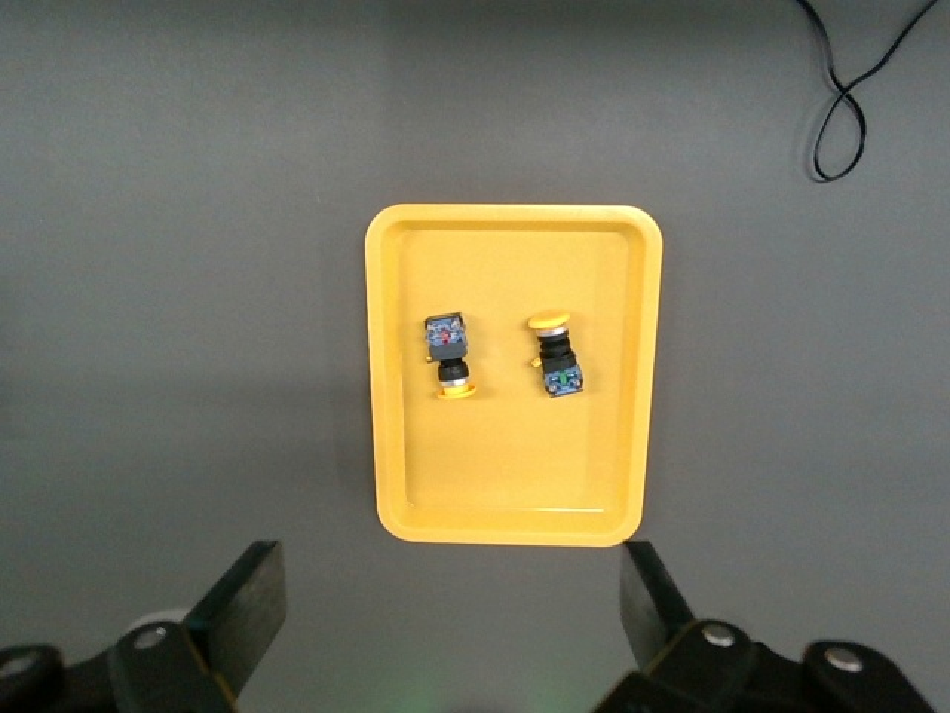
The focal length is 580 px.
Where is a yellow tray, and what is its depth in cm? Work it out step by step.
Location: (505, 459)
Opposite edges: (510, 544), (514, 206)
Apparent size = √((514 - 510)² + (544 - 206)²) = 338 px
Actual size ≈ 33.3 cm
Distance from the camera = focal length · actual size / apparent size = 580 · 33.3 / 338 = 57.1 cm
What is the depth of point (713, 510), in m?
0.591
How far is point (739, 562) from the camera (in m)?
0.602
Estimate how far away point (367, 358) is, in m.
0.572
